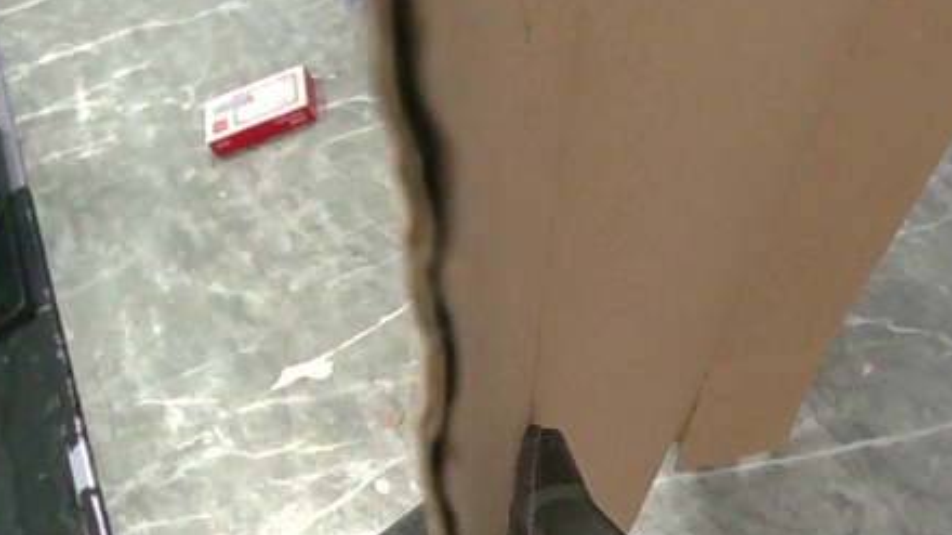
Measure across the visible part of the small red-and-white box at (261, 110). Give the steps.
Physical size: about 7.2 cm
Edges: (207, 131), (312, 91)
Size in the image = sqrt((312 - 207)^2 + (131 - 91)^2) = 112 px
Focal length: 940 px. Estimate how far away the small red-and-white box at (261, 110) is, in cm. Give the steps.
Distance from the camera = focal length * physical size / size in the image = 940 * 7.2 / 112 = 60.4 cm
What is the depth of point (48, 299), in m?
0.56
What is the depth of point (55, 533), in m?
0.47
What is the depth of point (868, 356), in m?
0.41
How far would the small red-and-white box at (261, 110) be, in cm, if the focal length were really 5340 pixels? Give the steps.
Distance from the camera = focal length * physical size / size in the image = 5340 * 7.2 / 112 = 343.3 cm
